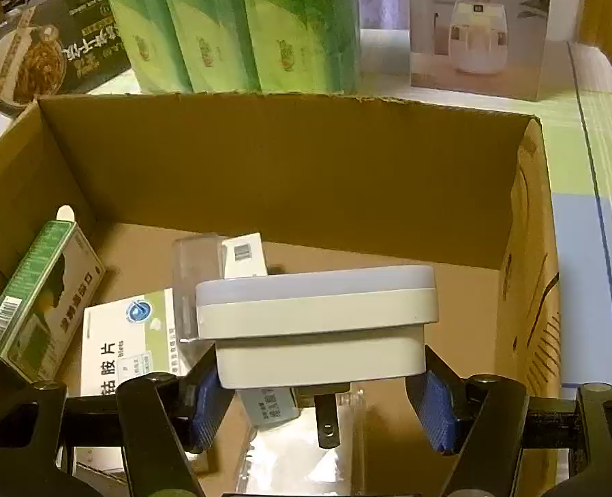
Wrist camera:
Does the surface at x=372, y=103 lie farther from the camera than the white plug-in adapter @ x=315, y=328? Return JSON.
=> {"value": true}
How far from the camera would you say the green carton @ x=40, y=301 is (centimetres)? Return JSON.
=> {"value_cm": 29.8}
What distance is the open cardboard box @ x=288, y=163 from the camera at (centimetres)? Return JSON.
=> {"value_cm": 30.1}
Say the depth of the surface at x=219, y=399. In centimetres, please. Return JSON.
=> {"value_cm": 11.2}
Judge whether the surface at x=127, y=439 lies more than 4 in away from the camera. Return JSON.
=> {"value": false}
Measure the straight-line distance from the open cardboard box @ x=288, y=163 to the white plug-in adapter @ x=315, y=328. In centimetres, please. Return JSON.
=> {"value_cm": 20.3}
